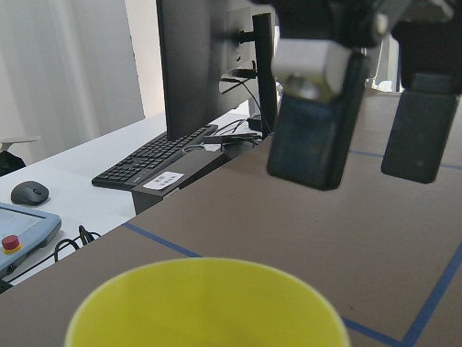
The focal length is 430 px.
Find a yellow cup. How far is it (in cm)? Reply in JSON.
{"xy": [192, 330], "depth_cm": 14.0}
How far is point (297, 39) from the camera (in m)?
0.172
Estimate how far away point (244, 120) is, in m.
1.248
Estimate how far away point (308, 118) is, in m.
0.193
